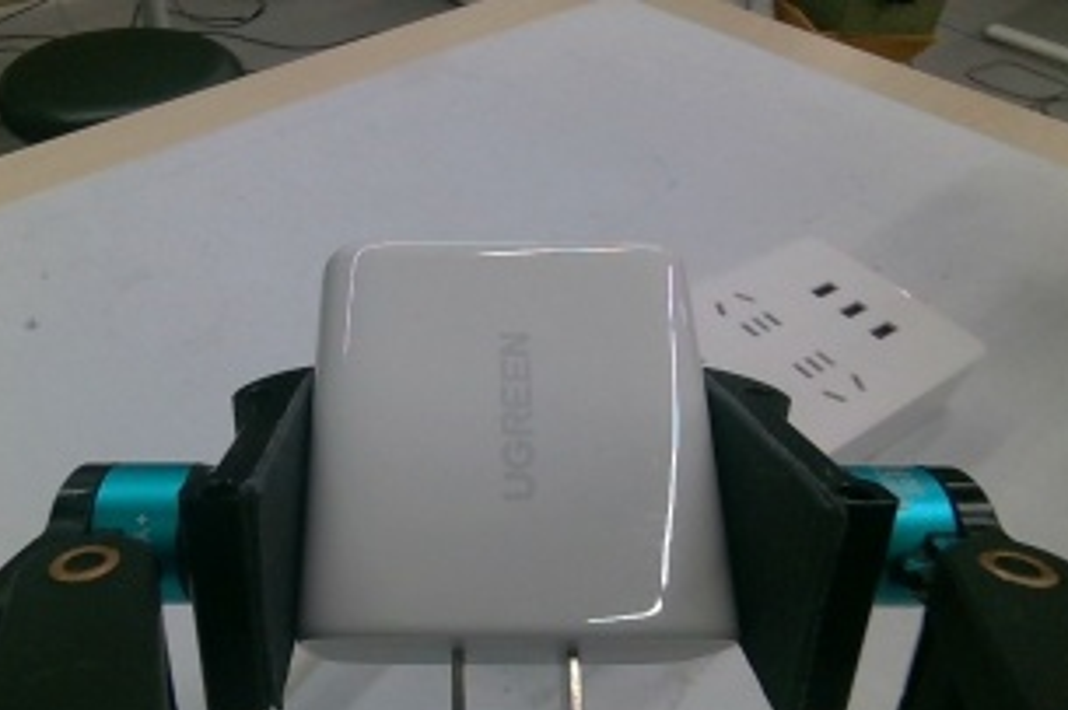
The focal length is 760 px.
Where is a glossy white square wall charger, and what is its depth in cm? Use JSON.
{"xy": [512, 543], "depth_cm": 9.0}
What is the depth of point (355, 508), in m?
0.093
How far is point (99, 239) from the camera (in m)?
0.353
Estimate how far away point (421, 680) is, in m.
0.220
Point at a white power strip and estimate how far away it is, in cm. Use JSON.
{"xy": [814, 327], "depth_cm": 29.1}
